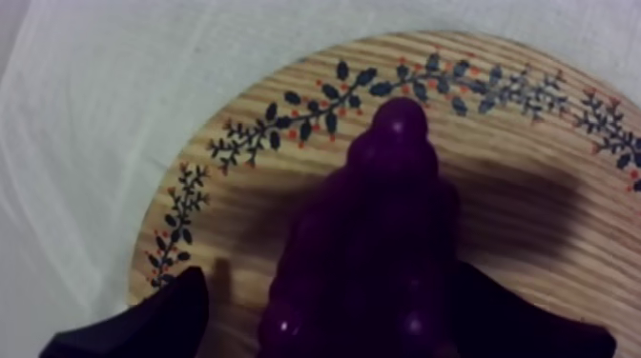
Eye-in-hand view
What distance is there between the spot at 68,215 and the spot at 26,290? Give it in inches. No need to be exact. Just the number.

5

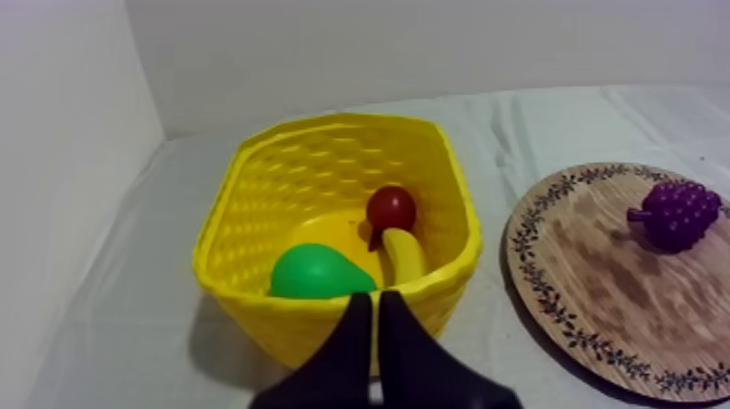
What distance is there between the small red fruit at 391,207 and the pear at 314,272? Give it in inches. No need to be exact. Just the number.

5

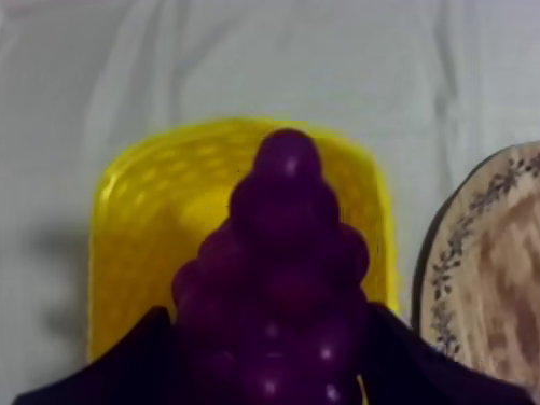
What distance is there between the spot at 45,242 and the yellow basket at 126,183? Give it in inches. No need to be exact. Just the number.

6

